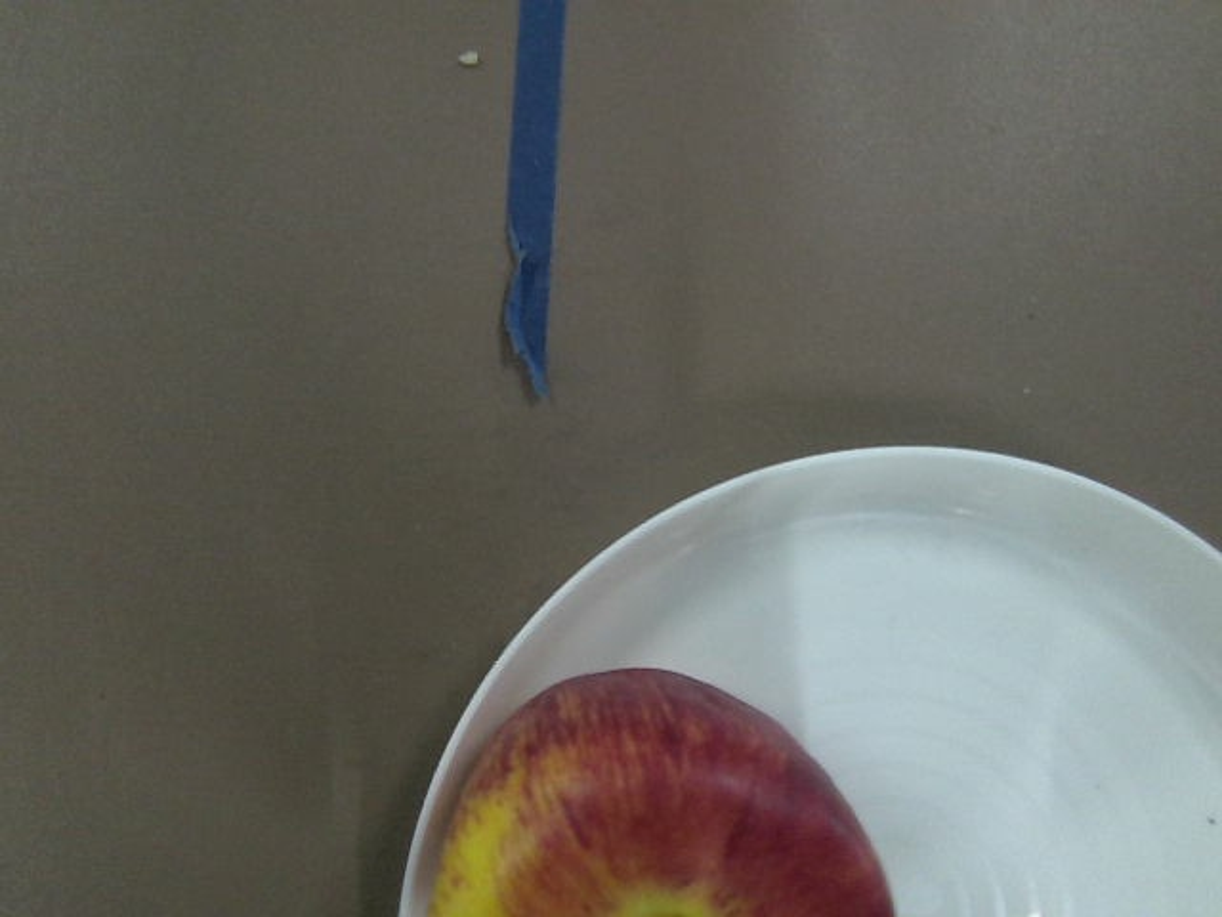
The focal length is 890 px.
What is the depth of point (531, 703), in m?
0.153
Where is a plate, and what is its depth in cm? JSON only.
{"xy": [982, 631], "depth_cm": 17.6}
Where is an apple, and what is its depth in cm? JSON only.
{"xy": [634, 793], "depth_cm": 12.0}
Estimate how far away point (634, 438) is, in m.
0.182
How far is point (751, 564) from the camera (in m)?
0.174
